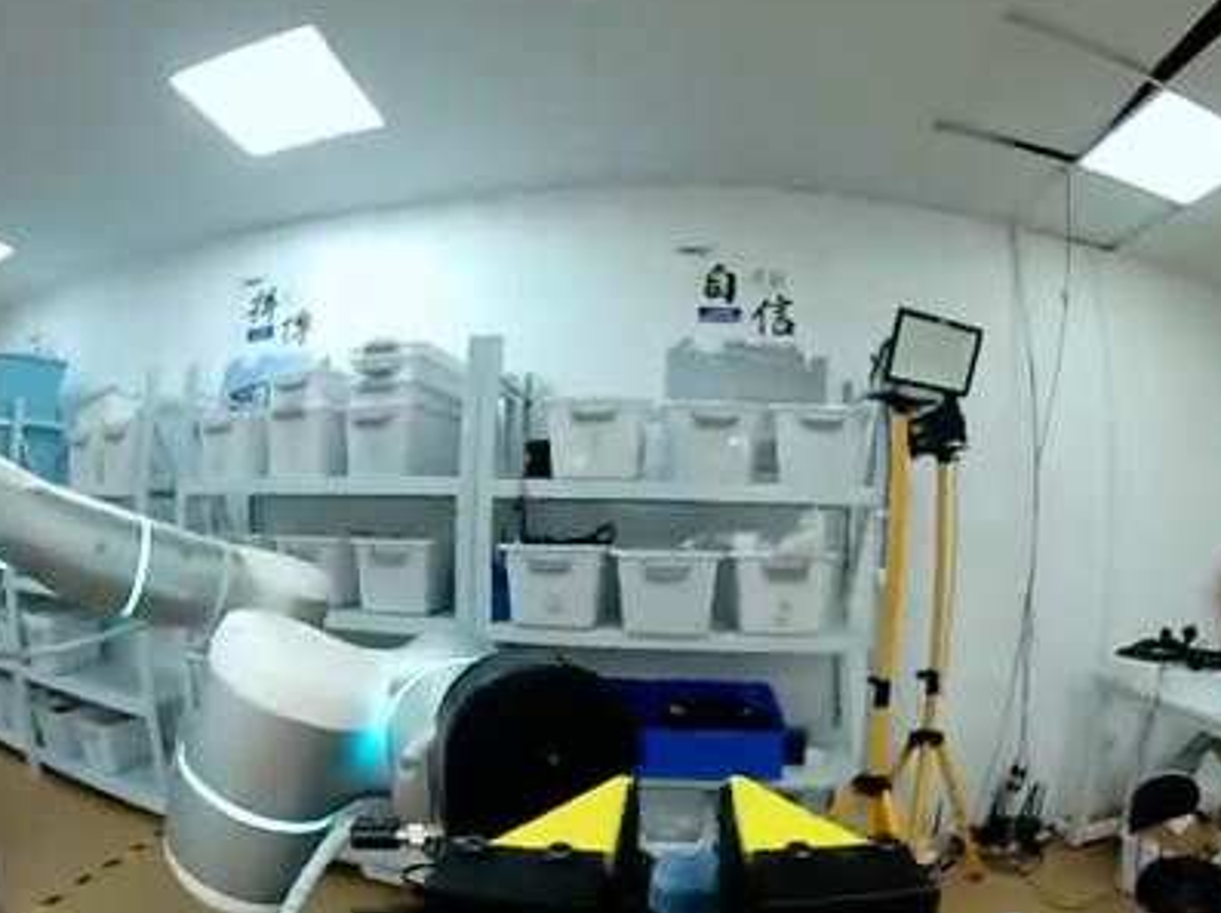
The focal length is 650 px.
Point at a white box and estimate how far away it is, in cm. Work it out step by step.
Location: (665, 585)
Edges: (618, 591), (713, 594)
Size in the image = sqrt((713 - 618)^2 + (594 - 591)^2) = 95 px
True size ≈ 25.6 cm
Depth = focal length * true size / size in the image = 650 * 25.6 / 95 = 175.2 cm
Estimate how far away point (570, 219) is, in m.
2.316
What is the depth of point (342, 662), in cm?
31.8
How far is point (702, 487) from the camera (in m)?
1.795
